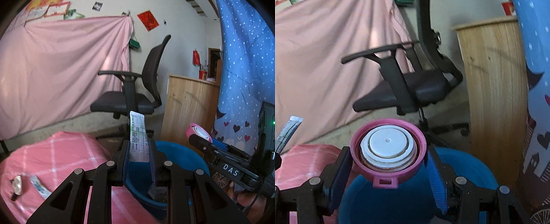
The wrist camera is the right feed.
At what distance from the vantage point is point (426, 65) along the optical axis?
1235 millimetres

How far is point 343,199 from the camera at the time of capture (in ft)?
0.739

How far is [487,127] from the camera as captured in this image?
0.603m

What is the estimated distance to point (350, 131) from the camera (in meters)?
1.186

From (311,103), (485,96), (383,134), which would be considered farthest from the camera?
(311,103)

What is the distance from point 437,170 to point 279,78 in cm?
125.8

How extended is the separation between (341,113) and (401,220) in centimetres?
92.9

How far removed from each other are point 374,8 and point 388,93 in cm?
75.4

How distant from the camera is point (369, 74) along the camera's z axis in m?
1.070

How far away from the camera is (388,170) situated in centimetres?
9.6

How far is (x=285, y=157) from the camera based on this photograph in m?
0.285

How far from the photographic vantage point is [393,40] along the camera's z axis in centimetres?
106.4

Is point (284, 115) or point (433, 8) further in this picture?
point (433, 8)

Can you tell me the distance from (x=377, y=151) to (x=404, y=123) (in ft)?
0.113

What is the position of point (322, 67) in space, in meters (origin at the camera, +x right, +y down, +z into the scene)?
(-0.632, -0.322, 0.945)

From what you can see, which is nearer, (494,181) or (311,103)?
(494,181)

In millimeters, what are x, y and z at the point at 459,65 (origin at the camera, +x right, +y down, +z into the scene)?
(451, -425, 1359)

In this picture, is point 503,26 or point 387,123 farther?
point 503,26

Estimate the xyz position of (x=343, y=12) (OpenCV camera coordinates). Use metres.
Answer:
(-0.466, -0.725, 0.876)

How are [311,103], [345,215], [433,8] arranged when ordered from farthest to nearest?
[433,8], [311,103], [345,215]

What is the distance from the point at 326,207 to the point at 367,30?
1146 mm

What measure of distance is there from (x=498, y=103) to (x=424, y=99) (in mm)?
281

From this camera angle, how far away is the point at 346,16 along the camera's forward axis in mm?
899
